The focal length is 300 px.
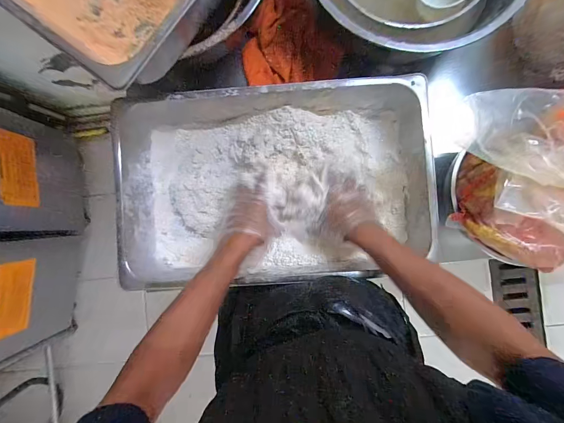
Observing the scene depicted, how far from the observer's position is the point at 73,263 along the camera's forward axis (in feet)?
4.063

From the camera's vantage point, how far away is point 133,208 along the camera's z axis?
1.704 ft

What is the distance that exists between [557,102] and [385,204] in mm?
275

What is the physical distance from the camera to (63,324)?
1236mm

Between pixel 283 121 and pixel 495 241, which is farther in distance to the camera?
pixel 283 121

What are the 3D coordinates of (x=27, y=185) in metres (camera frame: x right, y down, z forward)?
(-0.866, -0.087, 1.004)

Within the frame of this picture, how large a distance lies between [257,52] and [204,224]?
1.136 feet

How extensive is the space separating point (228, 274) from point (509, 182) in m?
0.401

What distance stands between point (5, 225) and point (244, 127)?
90.6cm

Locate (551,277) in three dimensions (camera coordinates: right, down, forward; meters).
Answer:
(1.261, 0.307, 1.379)

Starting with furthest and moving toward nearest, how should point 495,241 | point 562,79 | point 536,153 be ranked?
point 562,79 → point 495,241 → point 536,153

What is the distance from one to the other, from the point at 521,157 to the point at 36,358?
1.594m

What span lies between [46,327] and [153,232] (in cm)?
99.4

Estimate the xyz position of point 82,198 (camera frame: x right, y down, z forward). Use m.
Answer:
(-0.854, -0.056, 1.266)

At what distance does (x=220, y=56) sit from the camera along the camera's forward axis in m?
0.561

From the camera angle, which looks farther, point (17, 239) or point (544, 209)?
point (17, 239)

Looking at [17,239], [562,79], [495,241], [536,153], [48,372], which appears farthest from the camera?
[48,372]

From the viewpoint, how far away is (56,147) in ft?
3.755

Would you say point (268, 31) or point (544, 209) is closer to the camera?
point (544, 209)

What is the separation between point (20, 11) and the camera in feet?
1.217

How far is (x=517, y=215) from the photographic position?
39.7cm

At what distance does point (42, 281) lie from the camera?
1.112 metres

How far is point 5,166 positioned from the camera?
0.919m
